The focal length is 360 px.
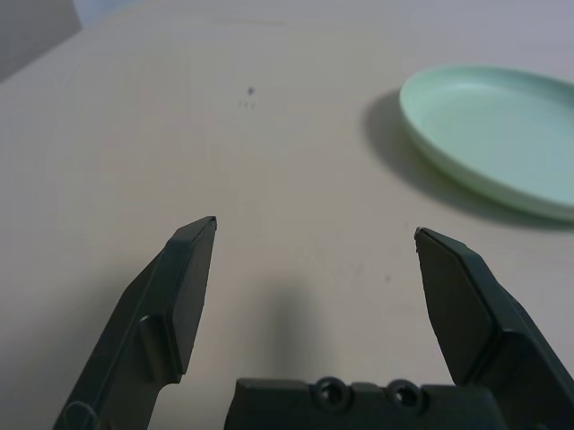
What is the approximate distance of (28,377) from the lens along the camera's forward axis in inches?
5.85

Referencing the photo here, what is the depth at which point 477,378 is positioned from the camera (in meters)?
0.09

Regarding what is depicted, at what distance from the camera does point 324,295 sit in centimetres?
17.8

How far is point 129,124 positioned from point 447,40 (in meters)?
0.35

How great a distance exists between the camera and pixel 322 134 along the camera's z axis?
0.28m

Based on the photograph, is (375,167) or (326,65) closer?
(375,167)

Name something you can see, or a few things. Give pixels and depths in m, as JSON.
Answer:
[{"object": "mint plate", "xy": [502, 135], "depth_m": 0.272}]

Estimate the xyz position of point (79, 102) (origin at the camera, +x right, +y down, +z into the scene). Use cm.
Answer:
(-18.7, -10.3, 31.9)

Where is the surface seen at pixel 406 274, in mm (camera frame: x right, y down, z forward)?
(63, 31, 187)

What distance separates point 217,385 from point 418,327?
9.4 cm

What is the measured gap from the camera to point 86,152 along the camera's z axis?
265 millimetres

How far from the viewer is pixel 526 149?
0.853 ft

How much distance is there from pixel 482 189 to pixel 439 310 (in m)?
0.15

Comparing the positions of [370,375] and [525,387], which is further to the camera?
[370,375]

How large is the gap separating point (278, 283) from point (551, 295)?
0.14 m

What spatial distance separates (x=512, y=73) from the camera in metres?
0.32

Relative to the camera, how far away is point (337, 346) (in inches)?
6.24

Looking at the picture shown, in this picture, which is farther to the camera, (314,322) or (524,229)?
(524,229)
